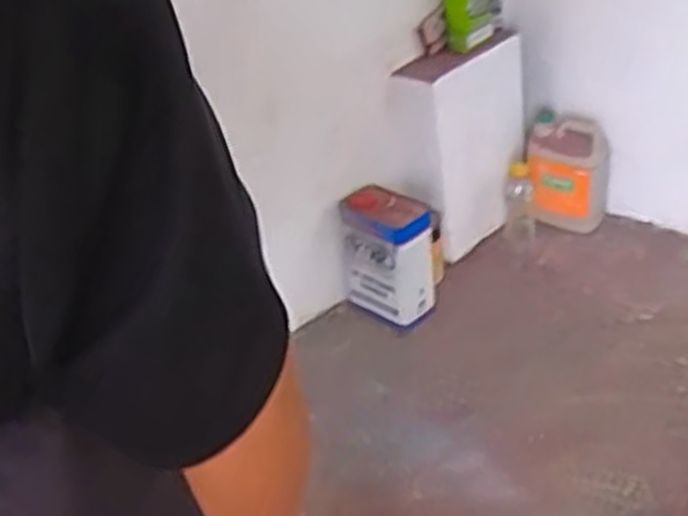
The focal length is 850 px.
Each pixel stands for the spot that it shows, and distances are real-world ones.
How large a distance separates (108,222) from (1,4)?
0.209ft

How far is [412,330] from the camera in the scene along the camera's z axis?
175.6 cm

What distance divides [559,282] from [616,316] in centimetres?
16.2

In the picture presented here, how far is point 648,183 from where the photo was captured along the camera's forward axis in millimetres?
1988

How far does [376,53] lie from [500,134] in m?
0.331

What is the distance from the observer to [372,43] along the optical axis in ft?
5.895

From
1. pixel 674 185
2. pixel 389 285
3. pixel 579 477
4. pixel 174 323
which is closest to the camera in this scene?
pixel 174 323

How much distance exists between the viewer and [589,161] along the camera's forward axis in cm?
189.0

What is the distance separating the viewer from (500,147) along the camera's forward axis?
1876 mm

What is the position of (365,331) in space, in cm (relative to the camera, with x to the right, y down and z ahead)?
(4.7, 15.5, 179.1)

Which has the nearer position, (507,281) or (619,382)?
(619,382)

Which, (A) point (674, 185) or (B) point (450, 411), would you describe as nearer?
(B) point (450, 411)

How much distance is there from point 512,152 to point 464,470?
780mm

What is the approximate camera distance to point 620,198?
6.642 ft

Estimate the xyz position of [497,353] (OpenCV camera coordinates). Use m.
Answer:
(0.307, 0.191, 1.678)

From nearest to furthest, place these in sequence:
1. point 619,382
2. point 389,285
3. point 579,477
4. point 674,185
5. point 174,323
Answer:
point 174,323 < point 579,477 < point 619,382 < point 389,285 < point 674,185

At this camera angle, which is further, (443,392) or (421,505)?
(443,392)

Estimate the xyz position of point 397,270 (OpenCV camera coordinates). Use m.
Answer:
(0.107, 0.024, 1.699)

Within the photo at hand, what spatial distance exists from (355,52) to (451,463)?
34.20 inches

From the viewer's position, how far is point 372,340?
5.799 feet

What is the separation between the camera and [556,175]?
1929 millimetres

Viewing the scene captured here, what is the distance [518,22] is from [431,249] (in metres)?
0.665

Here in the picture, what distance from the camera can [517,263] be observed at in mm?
1889
